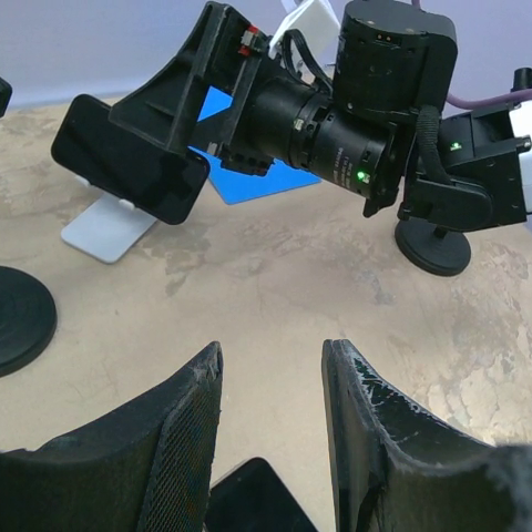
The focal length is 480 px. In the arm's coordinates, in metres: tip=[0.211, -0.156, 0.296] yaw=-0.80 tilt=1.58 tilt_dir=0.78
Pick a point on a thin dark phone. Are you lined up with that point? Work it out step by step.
Thin dark phone: pixel (154, 177)
Spot straight below the gripper: below the image
Gap right in the image ≈ -0.092 m
Gap up in the image ≈ 0.300 m
Image right, in the arm's axes = (cos(yaw), sin(yaw)) = (cos(-0.80), sin(-0.80)) = (0.697, -0.717)
Image up, in the arm's axes = (-sin(yaw), cos(yaw)) = (0.717, 0.697)
Move = gap right · image right + gap up · image up = -0.092 · (0.697, -0.717) + 0.300 · (0.717, 0.697) = (0.151, 0.275) m
Goal = tip + move = (0.211, -0.156) + (0.151, 0.275) = (0.362, 0.119) m
Length of the move = √(0.151² + 0.275²) = 0.314 m
Lined up (within 0.02 m)? 0.314 ≥ 0.02, so no
